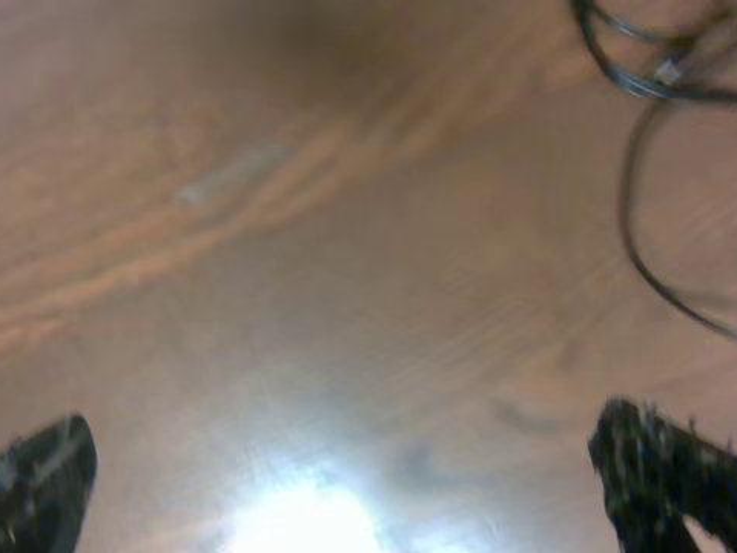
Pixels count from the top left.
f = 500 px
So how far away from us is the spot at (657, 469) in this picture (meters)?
0.080 m

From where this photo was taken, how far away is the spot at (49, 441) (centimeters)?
7.8 cm

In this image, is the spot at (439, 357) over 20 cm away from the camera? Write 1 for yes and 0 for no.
1

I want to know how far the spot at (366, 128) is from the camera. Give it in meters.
0.352 m

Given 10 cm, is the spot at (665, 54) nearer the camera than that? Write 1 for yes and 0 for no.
0

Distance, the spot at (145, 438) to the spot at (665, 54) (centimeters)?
45.5 cm

